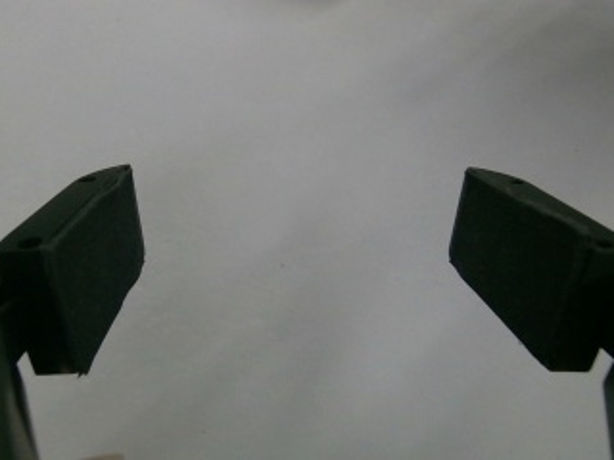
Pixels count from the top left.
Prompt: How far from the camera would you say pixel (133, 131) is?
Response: about 20.6cm

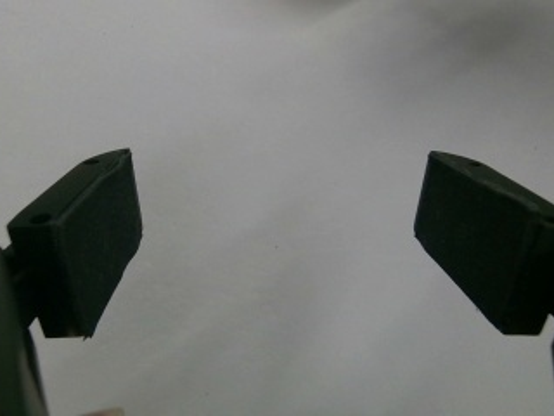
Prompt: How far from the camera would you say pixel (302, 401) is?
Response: about 15.2cm

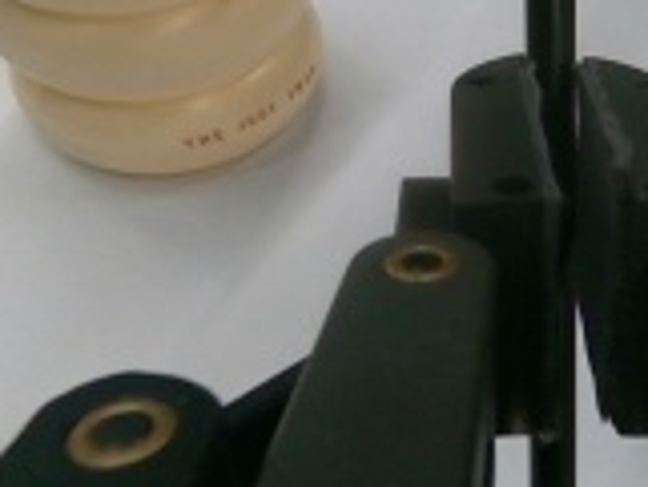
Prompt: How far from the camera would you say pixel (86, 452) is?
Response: about 6.6cm

